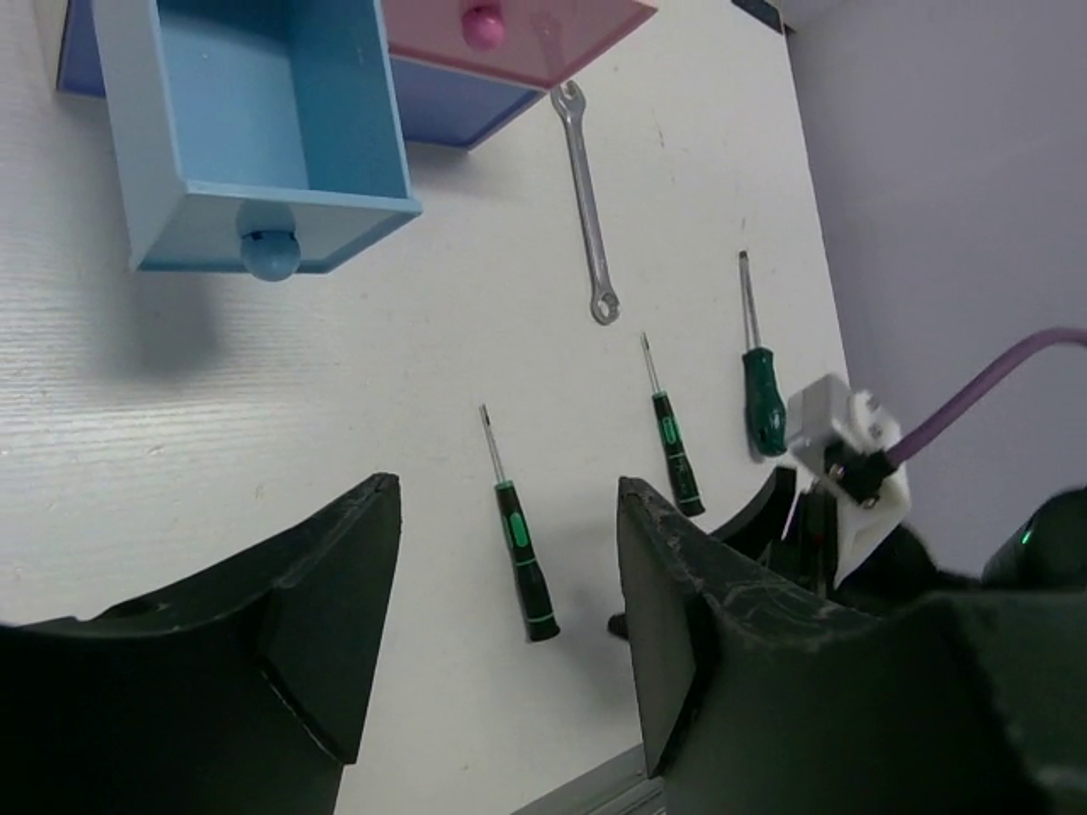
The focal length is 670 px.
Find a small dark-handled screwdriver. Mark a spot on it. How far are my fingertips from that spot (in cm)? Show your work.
Where the fingertips would meet: at (506, 489), depth ≈ 14.9 cm
Small dark-handled screwdriver: at (540, 623), depth ≈ 40.6 cm
Forward = object depth − fingertip depth = 40.6 − 14.9 = 25.7 cm
Right of the fingertips ≈ 1.2 cm
Down from the fingertips ≈ 11.1 cm
Distance = √(forward² + right² + down²) = √(25.7² + 1.2² + 11.1²) = 28.0 cm
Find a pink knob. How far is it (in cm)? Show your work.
Position in the image: (484, 33)
Edge pixels: (462, 27), (505, 27)
Apparent span = 505 − 462 = 43 px
Actual span ≈ 1.9 cm
Distance from the camera = focal length × actual span ÷ apparent span = 670 × 1.9 ÷ 43 = 29.6 cm
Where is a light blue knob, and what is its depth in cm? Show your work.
Position in the image: (269, 250)
Edge pixels: (242, 256), (299, 256)
Apparent span = 299 − 242 = 57 px
Actual span ≈ 1.8 cm
Distance from the camera = focal length × actual span ÷ apparent span = 670 × 1.8 ÷ 57 = 21.2 cm
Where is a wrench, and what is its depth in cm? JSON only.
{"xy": [580, 160], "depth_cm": 50.3}
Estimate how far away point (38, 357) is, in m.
0.273
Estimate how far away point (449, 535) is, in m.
0.386
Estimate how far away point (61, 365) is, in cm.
27.8
